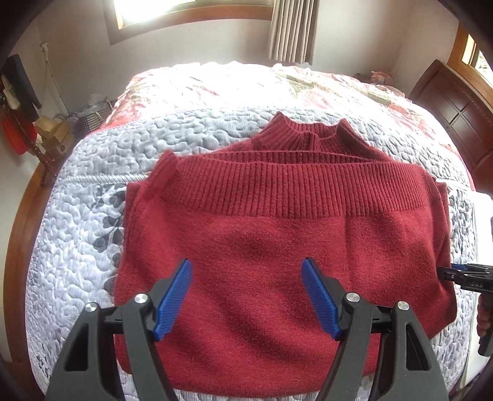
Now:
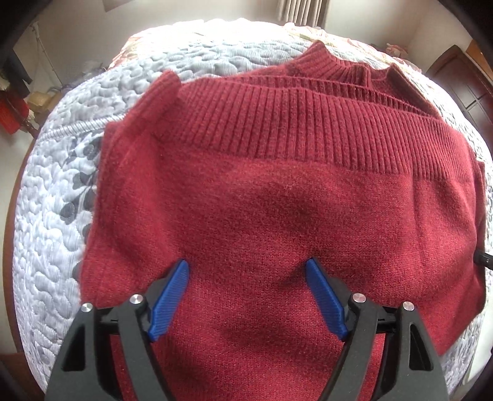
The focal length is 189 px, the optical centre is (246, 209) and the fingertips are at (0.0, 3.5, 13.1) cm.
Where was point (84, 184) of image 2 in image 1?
[112, 225]
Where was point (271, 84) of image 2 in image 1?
[239, 159]
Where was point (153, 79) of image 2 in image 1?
[158, 147]
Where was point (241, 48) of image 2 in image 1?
[222, 121]
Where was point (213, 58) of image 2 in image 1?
[202, 132]
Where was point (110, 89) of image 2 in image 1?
[125, 150]
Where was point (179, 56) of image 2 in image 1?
[177, 125]
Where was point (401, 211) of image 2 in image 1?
[327, 244]
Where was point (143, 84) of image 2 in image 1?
[151, 150]
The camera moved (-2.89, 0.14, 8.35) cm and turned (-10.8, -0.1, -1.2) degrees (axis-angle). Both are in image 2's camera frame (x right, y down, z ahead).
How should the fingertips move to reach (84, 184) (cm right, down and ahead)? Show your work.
In image 1: (112, 225)
Lens distortion: too large to triangulate
Estimated depth ≈ 13.7 cm
Right of the camera ≈ -16.2 cm
Down from the camera ≈ -2.6 cm
From the fingertips = (right, down, depth) − fingertips = (-16.2, -2.6, 13.7) − (0.0, 3.5, 13.1) = (-16.2, -6.1, 0.6) cm
If I closed now, would that point be between the fingertips? no
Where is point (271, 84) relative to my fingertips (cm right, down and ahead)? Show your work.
In image 1: (239, 159)
Lens distortion: too large to triangulate
Estimated depth ≈ 14.0 cm
Right of the camera ≈ 2.2 cm
Down from the camera ≈ -11.1 cm
From the fingertips = (right, down, depth) − fingertips = (2.2, -11.1, 14.0) − (0.0, 3.5, 13.1) = (2.2, -14.6, 0.9) cm
If I closed now, would that point be between the fingertips? no
